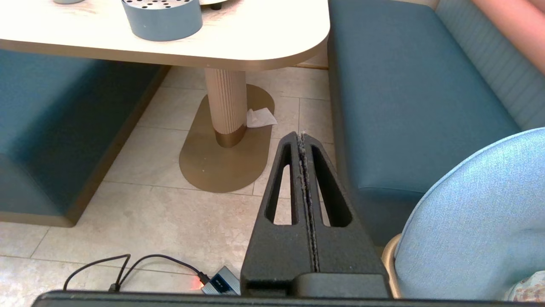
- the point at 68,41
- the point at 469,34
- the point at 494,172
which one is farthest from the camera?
the point at 469,34

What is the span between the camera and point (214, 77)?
3.269 ft

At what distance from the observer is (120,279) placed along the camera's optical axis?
86.5 cm

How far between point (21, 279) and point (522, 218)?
4.095 feet

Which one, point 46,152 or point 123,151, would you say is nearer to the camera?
point 46,152

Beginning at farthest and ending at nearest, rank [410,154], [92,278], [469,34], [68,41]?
1. [469,34]
2. [92,278]
3. [410,154]
4. [68,41]

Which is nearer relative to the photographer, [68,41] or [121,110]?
[68,41]

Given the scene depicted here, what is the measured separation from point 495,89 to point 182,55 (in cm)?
104.8

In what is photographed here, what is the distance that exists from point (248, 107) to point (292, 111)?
22.4 cm

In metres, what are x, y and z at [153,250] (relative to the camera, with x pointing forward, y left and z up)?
(0.929, 0.402, -0.322)

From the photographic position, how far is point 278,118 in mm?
1370

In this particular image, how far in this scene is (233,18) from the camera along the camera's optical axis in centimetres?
51.0

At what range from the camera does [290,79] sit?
5.176ft

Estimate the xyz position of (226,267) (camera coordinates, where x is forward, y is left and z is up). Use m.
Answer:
(0.836, 0.139, -0.340)

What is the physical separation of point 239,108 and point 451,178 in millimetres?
939

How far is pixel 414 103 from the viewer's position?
82.0 cm

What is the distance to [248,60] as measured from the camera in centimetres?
43.9

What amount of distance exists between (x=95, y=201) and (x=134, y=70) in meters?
0.578

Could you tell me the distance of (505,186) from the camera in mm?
286

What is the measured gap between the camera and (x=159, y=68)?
1480mm

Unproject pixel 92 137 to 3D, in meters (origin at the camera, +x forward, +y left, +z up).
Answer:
(0.984, 0.644, 0.063)

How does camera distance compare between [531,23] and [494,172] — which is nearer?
[494,172]

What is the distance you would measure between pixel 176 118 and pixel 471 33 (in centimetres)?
132.3
